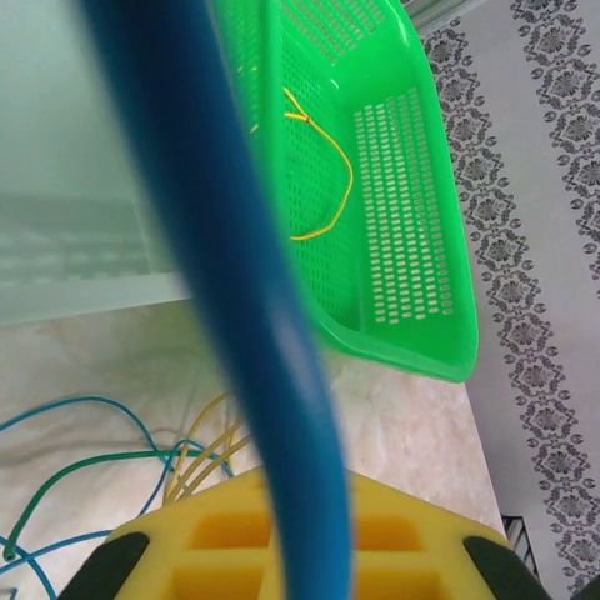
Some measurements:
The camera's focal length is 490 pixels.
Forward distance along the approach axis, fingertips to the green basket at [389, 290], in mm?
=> 347 millimeters
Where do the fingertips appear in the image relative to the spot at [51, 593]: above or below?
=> Above
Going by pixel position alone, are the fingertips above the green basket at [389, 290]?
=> No
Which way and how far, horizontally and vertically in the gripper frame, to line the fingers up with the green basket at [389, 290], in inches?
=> Right: 3.1 inches / down: 4.6 inches
